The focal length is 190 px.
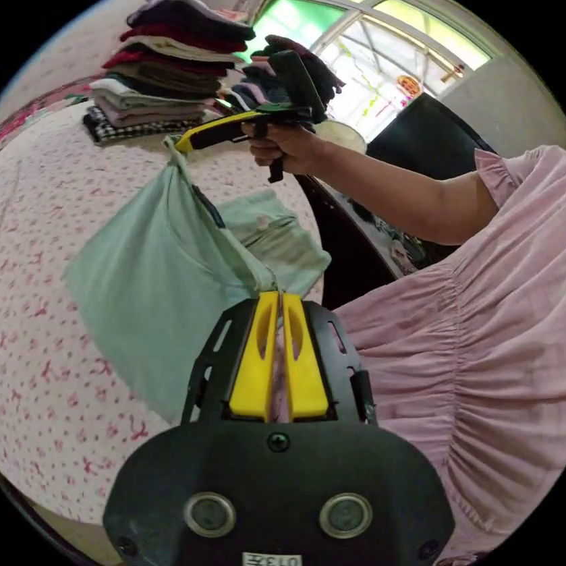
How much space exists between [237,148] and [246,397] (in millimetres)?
645

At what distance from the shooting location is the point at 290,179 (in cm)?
54.3

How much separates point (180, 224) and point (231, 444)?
0.28 m

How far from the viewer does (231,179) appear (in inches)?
15.97

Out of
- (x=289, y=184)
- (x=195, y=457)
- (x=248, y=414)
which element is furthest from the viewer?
(x=289, y=184)

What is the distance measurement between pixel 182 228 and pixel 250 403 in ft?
0.87

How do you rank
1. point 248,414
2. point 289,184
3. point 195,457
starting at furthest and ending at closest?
point 289,184 > point 248,414 > point 195,457

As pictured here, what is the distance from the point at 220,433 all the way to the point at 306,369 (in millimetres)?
41

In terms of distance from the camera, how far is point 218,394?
0.199ft

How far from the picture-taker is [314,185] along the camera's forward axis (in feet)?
1.92

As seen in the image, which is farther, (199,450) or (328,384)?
(328,384)

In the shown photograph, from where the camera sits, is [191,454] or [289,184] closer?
[191,454]

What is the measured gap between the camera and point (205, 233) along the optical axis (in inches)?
10.12

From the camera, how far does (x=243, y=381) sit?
67 millimetres

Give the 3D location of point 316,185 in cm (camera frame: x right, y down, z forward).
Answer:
(10.9, -32.5, 58.3)

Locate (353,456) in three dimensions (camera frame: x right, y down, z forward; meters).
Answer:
(0.020, 0.049, 0.037)

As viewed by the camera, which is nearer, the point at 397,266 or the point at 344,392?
the point at 344,392

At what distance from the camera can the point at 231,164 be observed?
434 mm

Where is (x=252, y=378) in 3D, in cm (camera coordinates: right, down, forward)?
(-1.2, 3.7, 6.8)

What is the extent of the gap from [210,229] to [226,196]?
14.9 cm

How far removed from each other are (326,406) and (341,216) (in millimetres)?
609

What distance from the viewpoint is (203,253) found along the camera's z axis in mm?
244

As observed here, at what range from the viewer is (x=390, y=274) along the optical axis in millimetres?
571
